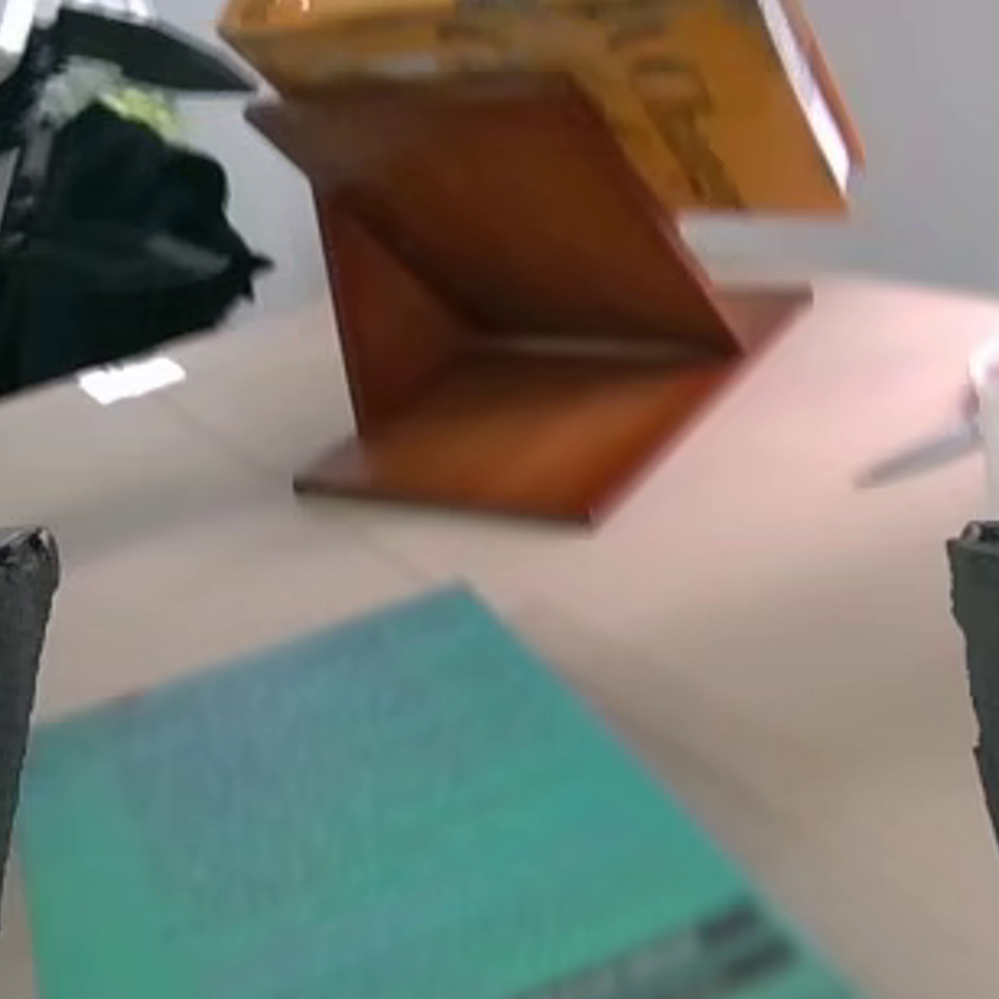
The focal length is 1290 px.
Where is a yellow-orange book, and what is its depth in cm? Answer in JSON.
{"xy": [675, 21], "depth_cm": 41.8}
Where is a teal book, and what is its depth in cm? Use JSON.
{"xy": [392, 948], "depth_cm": 29.4}
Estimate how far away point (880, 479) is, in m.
0.53
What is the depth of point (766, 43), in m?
0.41
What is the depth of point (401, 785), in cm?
35.4
